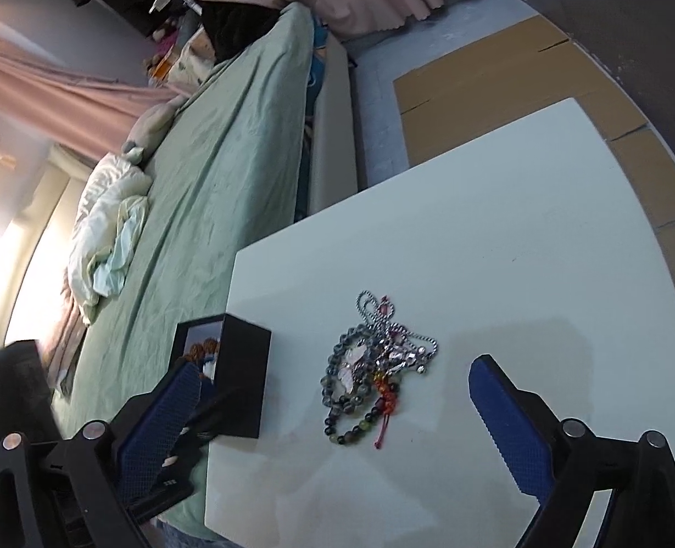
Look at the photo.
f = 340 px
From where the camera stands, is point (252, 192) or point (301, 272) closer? point (301, 272)
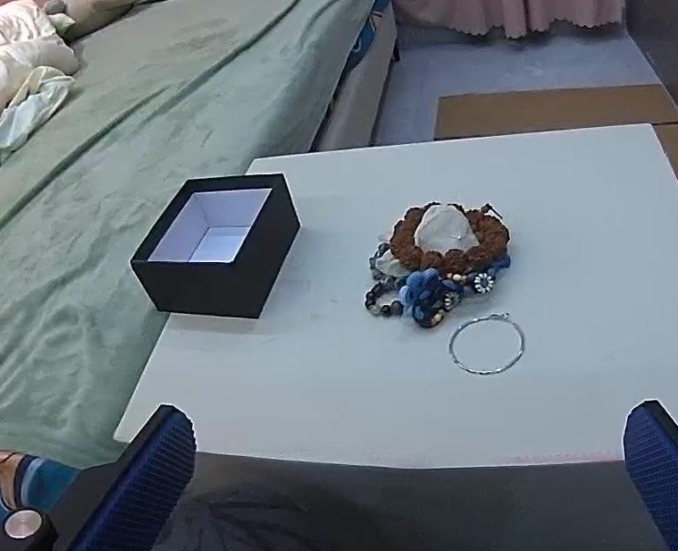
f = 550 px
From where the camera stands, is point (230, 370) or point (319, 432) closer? point (319, 432)
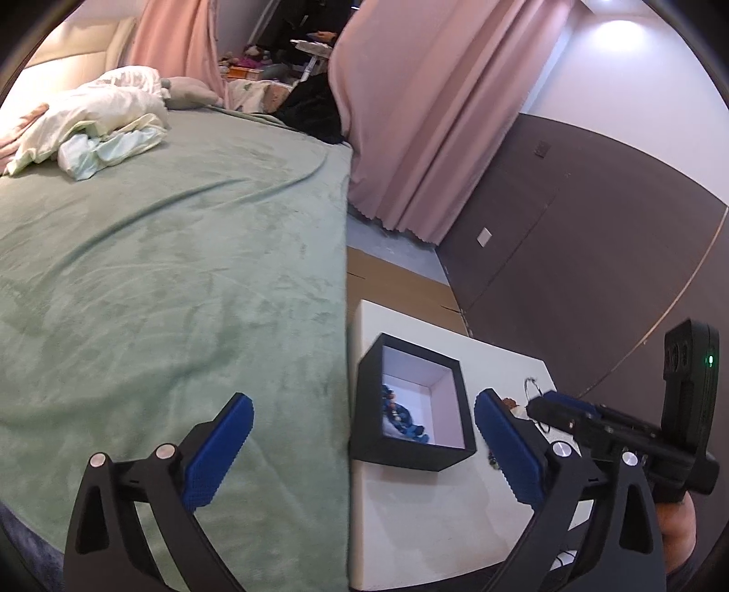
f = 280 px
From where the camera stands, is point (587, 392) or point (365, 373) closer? point (365, 373)
